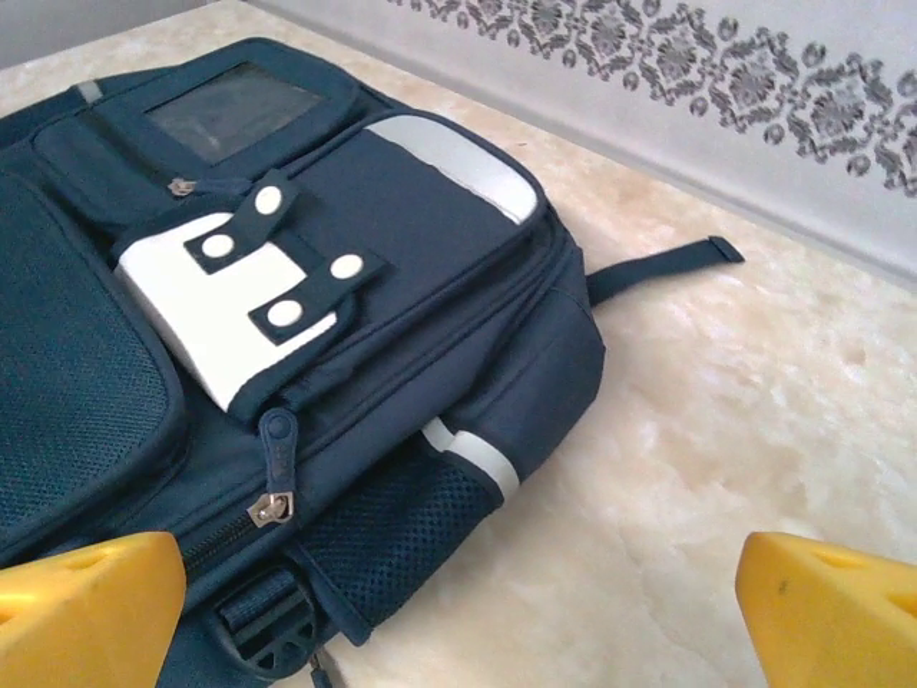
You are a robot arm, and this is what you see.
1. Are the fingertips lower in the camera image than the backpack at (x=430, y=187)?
yes
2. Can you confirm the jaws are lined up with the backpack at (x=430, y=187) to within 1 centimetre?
no
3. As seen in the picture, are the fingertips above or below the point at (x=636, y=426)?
below
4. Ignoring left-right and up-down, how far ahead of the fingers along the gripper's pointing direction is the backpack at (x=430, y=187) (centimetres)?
22.6 centimetres
